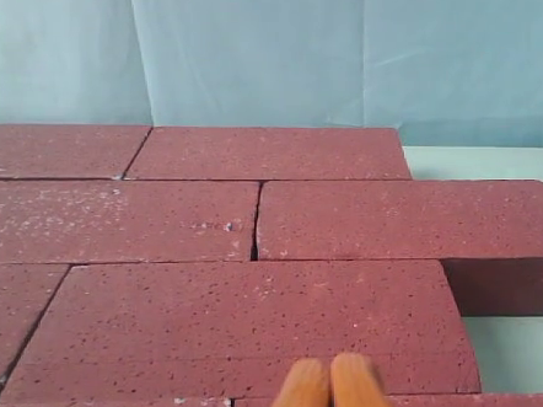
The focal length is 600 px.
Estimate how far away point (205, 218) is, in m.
0.441
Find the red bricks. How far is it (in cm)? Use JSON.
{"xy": [240, 324], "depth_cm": 34.1}
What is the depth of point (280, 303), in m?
0.358
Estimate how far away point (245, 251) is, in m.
0.404
